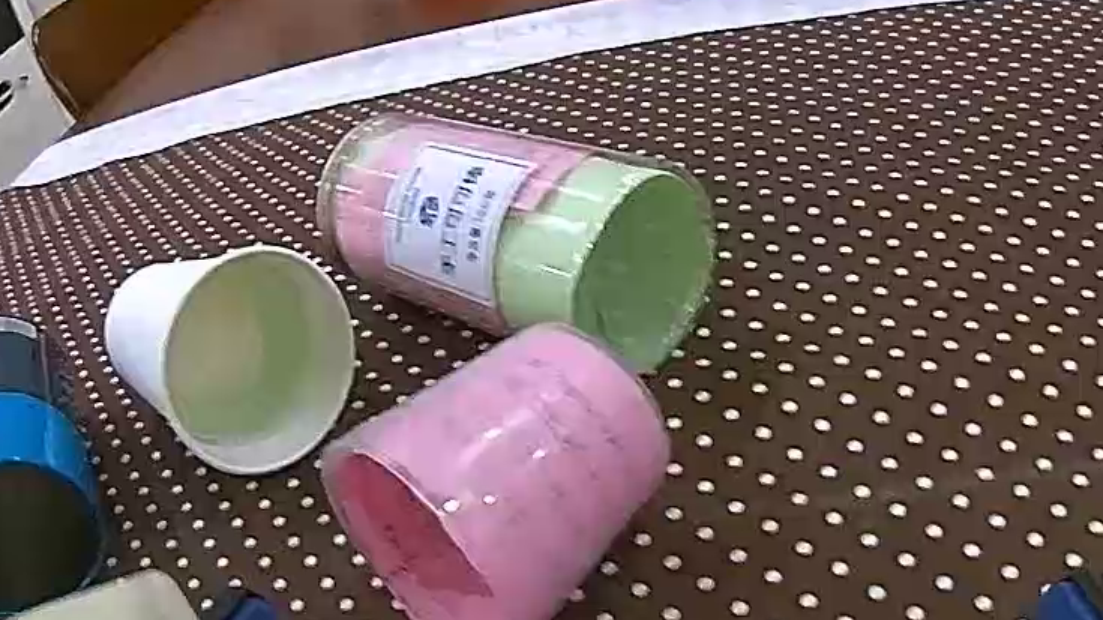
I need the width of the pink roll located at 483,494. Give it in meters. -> 0.060 m
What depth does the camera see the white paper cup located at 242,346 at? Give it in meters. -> 0.302 m
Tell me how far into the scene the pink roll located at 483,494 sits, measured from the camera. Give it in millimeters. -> 200 mm
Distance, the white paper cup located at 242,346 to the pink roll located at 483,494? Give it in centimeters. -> 15.1 cm
